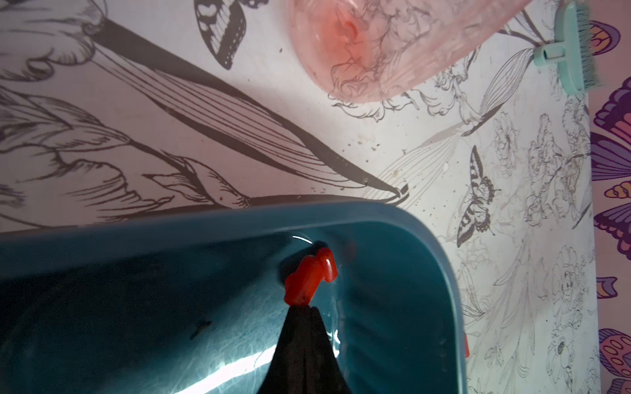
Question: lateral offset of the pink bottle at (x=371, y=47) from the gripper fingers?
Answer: Should be 1.7 in to the right.

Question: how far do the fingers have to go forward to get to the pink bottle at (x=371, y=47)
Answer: Still 4.0 in.

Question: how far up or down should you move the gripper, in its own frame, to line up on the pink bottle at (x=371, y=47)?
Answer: The gripper should go 4.0 in up.

